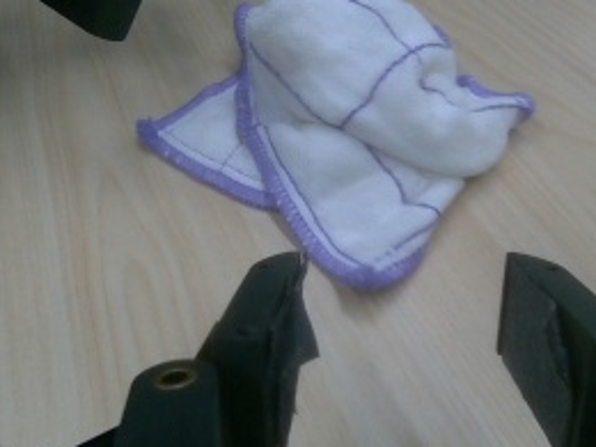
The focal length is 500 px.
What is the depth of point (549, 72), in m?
0.248
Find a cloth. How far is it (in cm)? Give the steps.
Pixel: (351, 131)
Edges: (265, 210), (417, 12)
Size in pixels = sqrt((417 - 265)^2 + (210 - 12)^2) = 250 px
Actual size ≈ 9.8 cm
Depth = focal length * actual size / size in pixels = 500 * 9.8 / 250 = 19.6 cm
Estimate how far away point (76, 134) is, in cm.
21.3
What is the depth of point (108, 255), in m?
0.178
